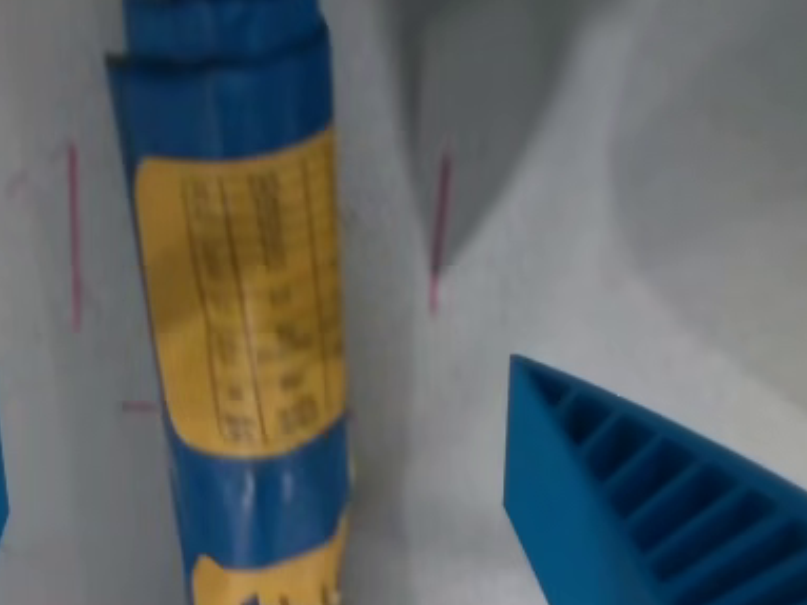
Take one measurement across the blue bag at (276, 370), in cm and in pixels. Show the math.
True span ≈ 3.1 cm
Opposite edges: (161, 381), (346, 364)
Span in the image = √((346 - 161)² + (381 - 364)²) = 186 px
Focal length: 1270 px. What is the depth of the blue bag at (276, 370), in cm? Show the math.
Distance from the camera = focal length · true span / span in the image = 1270 · 3.1 / 186 = 21.2 cm
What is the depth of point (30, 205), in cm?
22.6
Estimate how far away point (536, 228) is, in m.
0.228
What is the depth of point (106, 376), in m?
0.239
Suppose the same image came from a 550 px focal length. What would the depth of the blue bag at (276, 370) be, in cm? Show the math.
Distance from the camera = focal length · true span / span in the image = 550 · 3.1 / 186 = 9.2 cm
